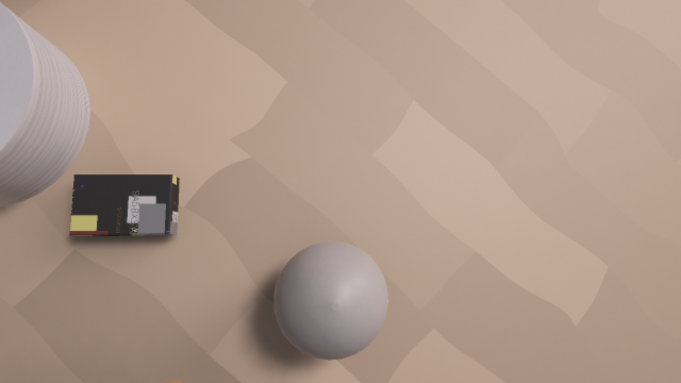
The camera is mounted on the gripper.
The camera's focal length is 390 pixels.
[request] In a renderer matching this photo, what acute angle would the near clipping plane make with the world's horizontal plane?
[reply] Approx. 10 deg.
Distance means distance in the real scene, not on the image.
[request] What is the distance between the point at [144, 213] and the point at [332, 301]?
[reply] Approx. 4.5 inches.
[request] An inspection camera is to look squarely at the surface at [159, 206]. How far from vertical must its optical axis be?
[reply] Approx. 0 deg.
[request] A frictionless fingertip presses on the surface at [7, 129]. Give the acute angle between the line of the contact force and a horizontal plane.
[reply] Approx. 90 deg.
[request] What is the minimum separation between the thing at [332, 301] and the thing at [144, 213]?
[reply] Approx. 2.5 inches.
